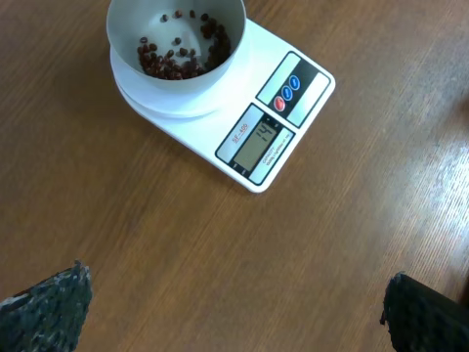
> sideways offset the white scale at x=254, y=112 vs gripper
Report lengths in cm.
Right: 1.2 cm
> What's the approach-axis offset to the white scale from the fingertips? Report lengths in cm.
24.7 cm
